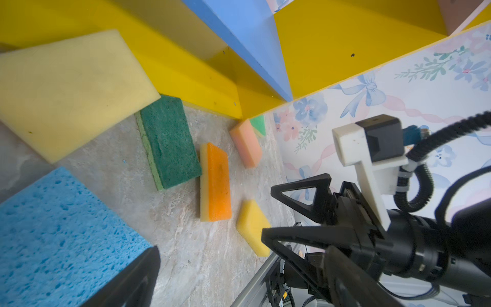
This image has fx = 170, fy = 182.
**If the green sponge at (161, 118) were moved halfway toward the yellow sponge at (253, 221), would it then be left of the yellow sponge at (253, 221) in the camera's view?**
yes

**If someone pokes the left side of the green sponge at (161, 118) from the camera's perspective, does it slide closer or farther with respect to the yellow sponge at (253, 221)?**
closer

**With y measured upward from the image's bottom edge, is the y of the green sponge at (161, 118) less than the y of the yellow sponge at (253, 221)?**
no

